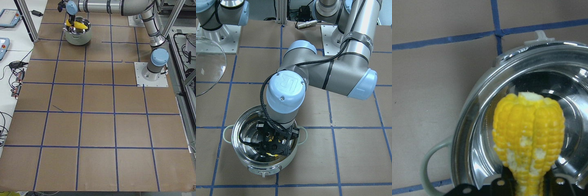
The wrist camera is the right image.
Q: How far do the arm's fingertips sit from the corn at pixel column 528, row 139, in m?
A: I'd put it at 0.046 meters.
